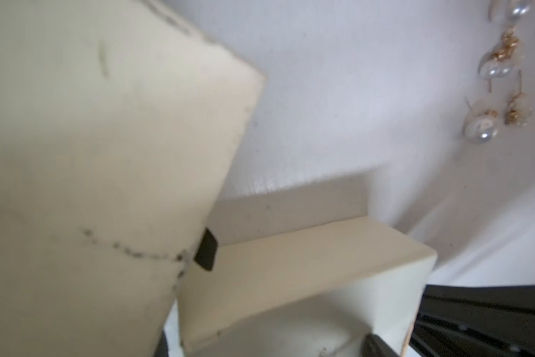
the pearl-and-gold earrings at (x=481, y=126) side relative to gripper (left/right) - Right
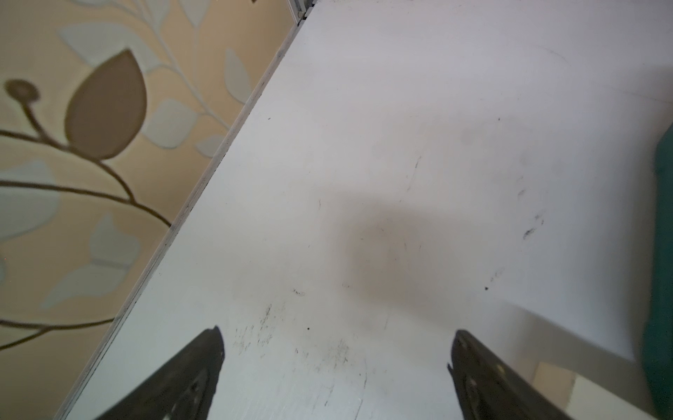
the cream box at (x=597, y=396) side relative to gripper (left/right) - Right
